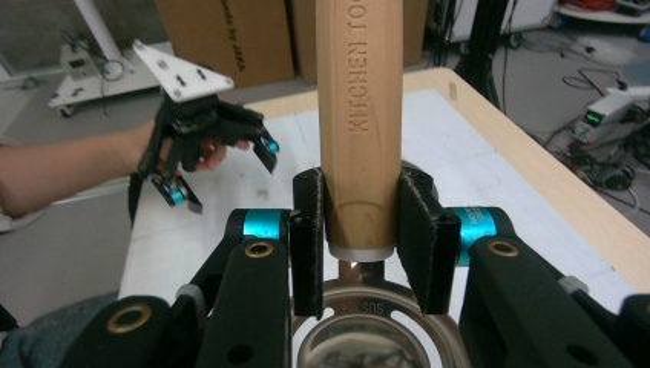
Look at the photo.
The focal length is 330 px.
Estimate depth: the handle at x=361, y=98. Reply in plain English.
It's roughly 3.7 inches from the lens.
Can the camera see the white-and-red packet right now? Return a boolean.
false
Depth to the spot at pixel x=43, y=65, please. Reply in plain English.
About 91.3 inches.
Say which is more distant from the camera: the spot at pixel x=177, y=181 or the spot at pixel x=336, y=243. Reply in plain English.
It's the spot at pixel x=177, y=181.
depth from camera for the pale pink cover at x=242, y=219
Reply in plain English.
I don't see any pale pink cover in this image.
